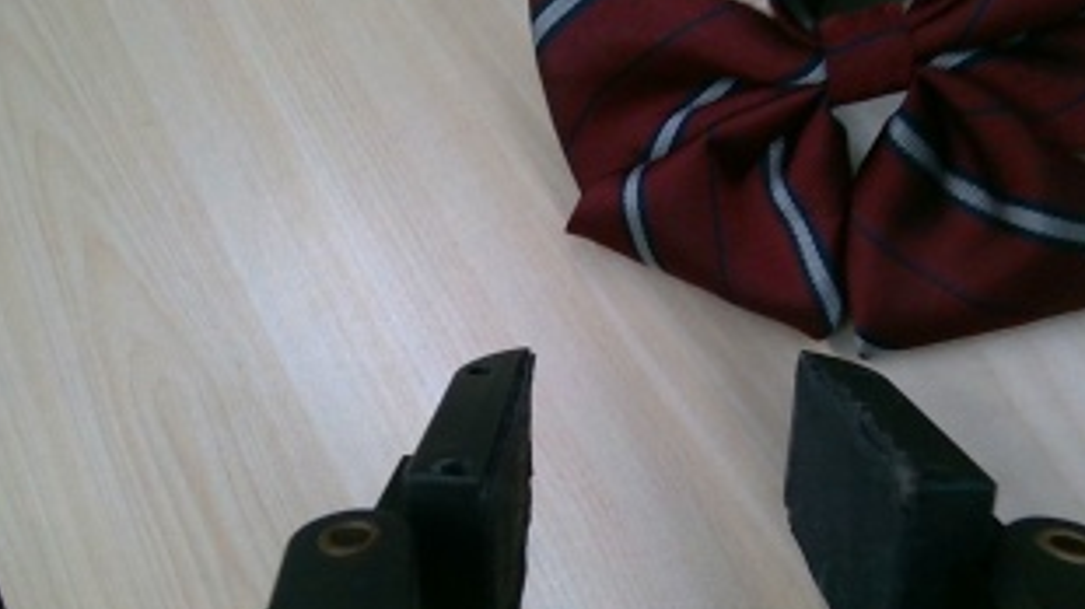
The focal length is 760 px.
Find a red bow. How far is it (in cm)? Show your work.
Location: (1055, 40)
Opposite edges: (896, 5), (896, 344)
Apparent size = 344 − 5 = 339 px
True size ≈ 6.7 cm
Depth = focal length × true size ÷ apparent size = 760 × 6.7 ÷ 339 = 15.0 cm
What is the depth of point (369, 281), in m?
0.202
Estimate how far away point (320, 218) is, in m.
0.208
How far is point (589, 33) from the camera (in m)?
0.153
